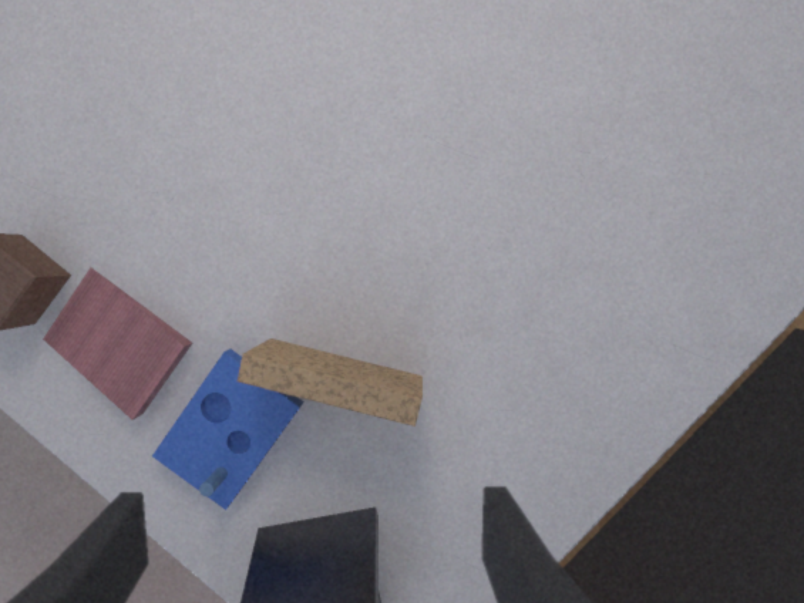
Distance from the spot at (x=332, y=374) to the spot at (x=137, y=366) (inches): 5
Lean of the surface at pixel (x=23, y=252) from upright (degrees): 0
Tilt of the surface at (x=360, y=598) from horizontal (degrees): 71
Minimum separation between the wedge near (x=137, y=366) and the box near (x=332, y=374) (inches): 2
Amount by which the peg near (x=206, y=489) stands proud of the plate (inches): 1
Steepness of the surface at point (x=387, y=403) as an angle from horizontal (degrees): 0
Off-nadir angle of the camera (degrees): 5
